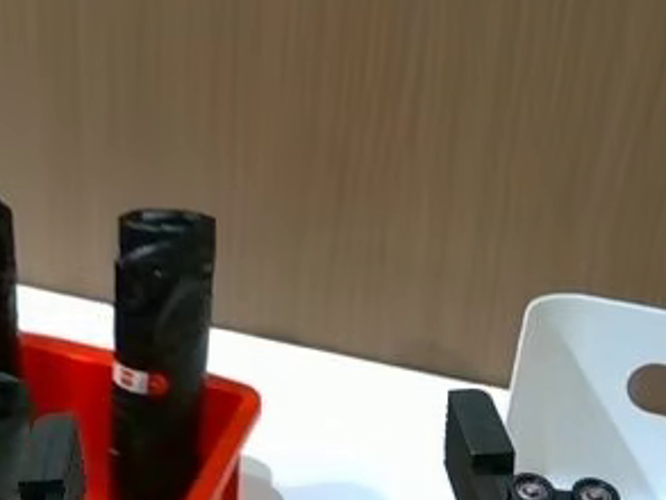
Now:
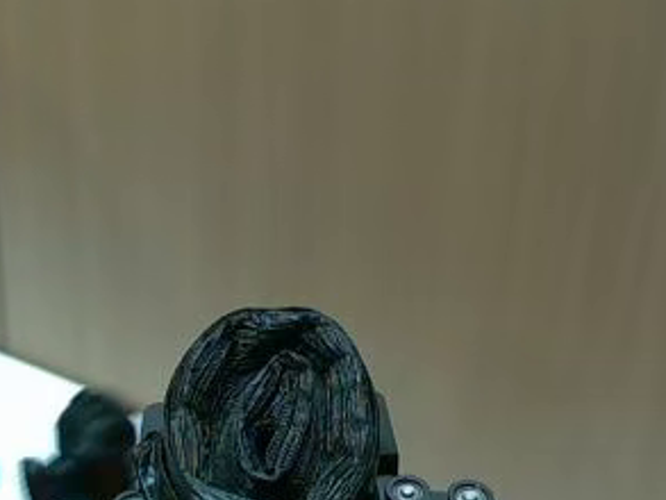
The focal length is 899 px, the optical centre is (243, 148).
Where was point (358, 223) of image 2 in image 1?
[189, 70]
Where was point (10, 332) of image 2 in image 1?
out of view
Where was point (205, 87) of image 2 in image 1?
out of view
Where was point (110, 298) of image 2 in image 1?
out of view
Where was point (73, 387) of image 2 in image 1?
out of view
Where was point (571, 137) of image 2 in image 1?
out of view
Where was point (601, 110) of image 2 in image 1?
out of view
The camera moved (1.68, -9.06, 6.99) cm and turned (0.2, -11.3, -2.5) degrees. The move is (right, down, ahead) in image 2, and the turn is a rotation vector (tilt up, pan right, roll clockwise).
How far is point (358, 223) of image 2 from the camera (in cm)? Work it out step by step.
Match in image 1: (189, 70)
Lens distortion: small
With the camera's turn undone = (189, 70) rotated by (-0.2, 11.3, 2.5) degrees = (371, 74)
Disparity in y = 74 − 223 = -149 px
Pixels from centre = 74 − 148 = -74 px
Depth = (focal length × move down − pixels from centre × move ahead) ÷ disparity = (899 × (-9.06) − (-74) × 6.99) ÷ (-149) = (-8144.94 − (-517.26)) ÷ (-149) = -7627.68 ÷ (-149) = 51.2 cm
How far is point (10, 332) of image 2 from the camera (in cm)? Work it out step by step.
Match in image 1: out of view, so can't triangulate
Depth ≈ 69.7 cm
